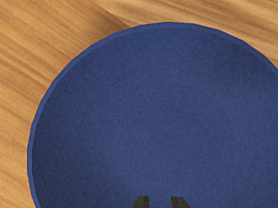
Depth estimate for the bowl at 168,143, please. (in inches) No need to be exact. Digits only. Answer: 8
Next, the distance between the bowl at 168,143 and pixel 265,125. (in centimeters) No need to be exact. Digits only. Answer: 7
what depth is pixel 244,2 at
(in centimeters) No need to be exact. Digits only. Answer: 21
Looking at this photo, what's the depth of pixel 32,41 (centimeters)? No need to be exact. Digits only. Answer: 21
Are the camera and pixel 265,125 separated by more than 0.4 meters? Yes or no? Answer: No.
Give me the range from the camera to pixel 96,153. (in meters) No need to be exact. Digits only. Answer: 0.21
